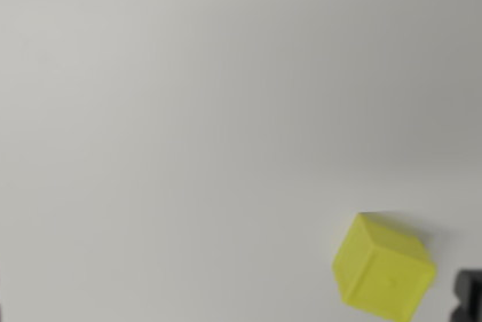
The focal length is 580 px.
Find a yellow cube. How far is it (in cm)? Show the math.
Pixel: (385, 271)
Edges: (339, 251), (425, 290)
Size in the image = sqrt((425 - 339)**2 + (290 - 251)**2) = 94 px
Physical size ~ 7.1 cm
Distance = focal length * physical size / size in the image = 580 * 7.1 / 94 = 43.8 cm
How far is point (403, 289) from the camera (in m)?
0.438
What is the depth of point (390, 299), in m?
0.442
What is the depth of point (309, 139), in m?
0.462
